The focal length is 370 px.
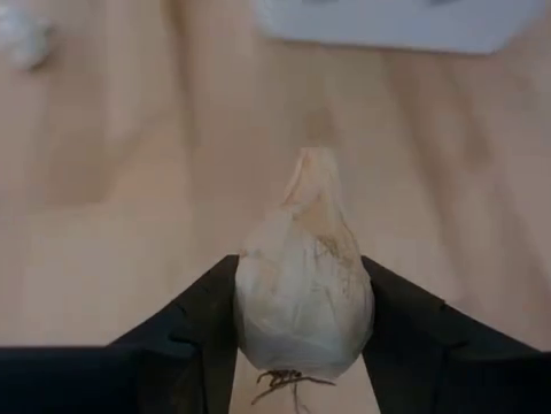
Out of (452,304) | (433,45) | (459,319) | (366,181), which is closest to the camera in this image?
(459,319)

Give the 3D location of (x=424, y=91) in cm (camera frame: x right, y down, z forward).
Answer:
(9.6, -7.5, 24.2)

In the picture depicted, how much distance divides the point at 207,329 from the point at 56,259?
162 millimetres

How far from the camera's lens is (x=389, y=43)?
251 mm

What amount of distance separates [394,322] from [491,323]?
0.487ft

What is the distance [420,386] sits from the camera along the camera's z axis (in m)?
0.07

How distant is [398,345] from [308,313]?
0.02m

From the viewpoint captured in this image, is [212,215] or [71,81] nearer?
[212,215]

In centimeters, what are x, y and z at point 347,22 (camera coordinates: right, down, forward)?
(4.5, -11.6, 23.6)

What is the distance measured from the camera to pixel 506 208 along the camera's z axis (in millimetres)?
215

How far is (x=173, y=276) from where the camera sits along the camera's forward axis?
7.50 inches

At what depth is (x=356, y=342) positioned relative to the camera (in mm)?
83

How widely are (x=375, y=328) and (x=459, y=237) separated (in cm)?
14.6

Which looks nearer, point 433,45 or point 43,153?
point 43,153

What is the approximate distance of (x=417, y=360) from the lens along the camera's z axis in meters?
0.07

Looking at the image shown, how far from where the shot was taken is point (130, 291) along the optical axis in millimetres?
187

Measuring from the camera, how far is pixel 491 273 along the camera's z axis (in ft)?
0.66

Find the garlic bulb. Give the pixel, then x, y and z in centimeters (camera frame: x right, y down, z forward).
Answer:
(302, 285), at (0.6, 1.7, 8.3)
